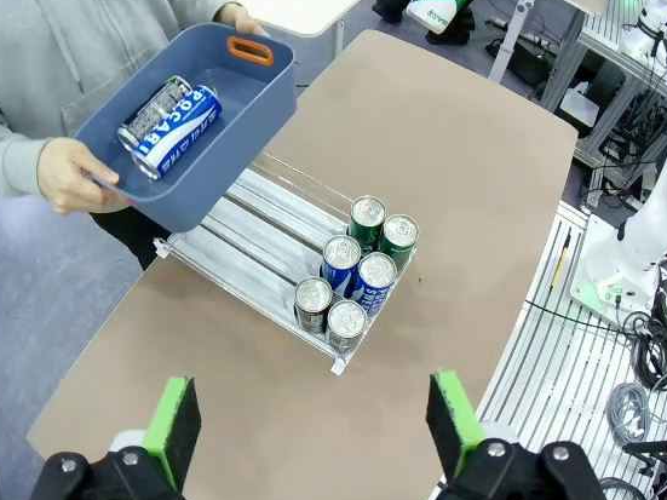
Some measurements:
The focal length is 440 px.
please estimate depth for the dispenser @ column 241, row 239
0.743 meters or so.
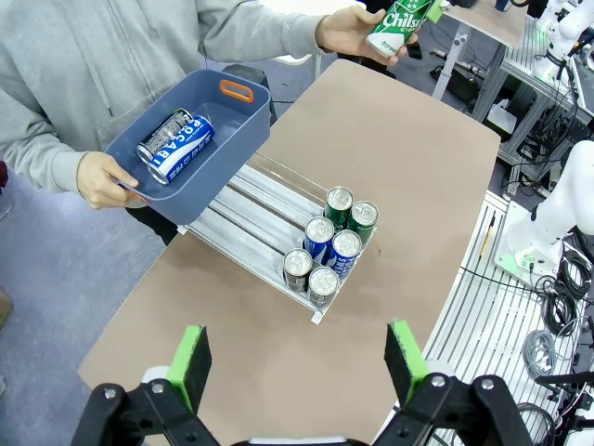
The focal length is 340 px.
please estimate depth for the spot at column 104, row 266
1.622 meters or so.
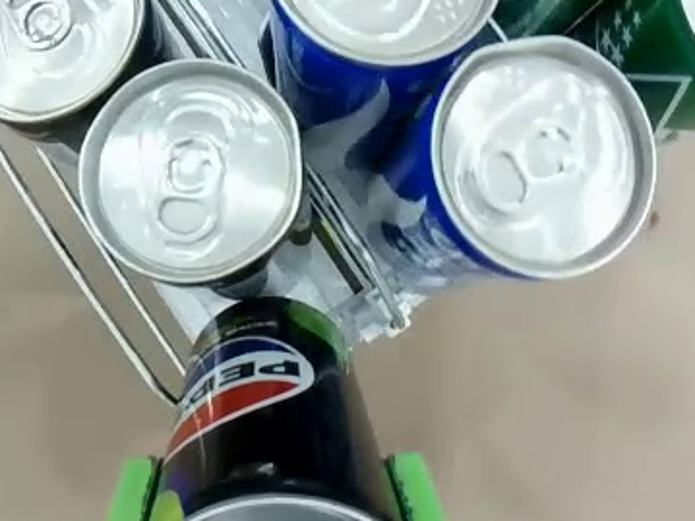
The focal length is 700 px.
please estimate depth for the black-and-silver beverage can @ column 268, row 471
0.110 meters or so.
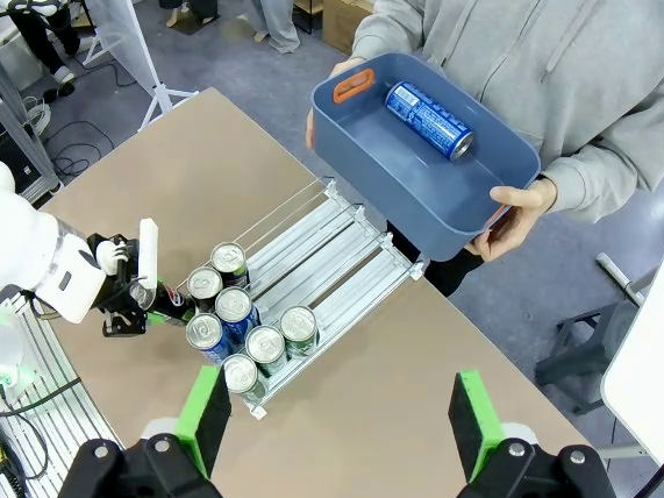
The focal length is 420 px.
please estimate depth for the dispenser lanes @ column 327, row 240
0.762 meters or so.
